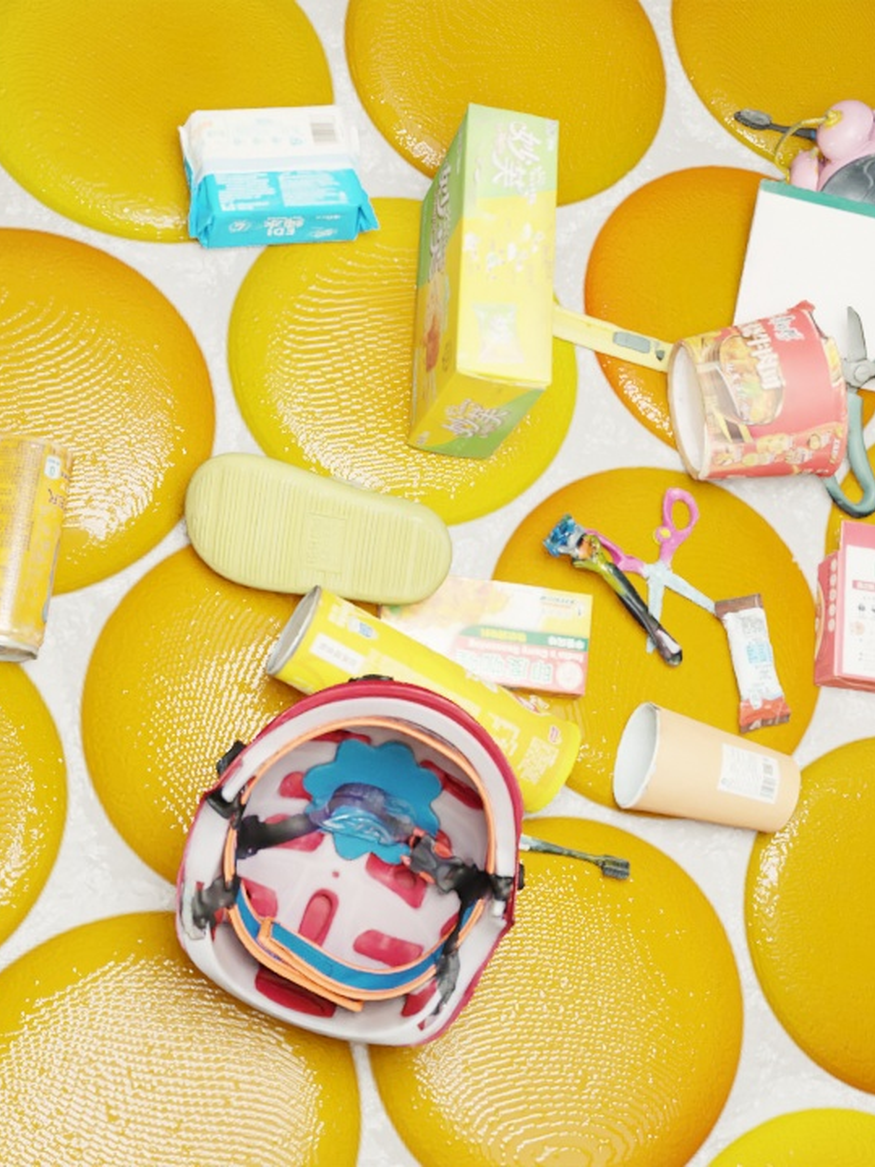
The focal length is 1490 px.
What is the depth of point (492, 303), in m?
1.05
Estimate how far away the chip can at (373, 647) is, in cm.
102.5
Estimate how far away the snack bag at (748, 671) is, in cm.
114.6
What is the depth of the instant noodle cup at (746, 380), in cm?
114.9
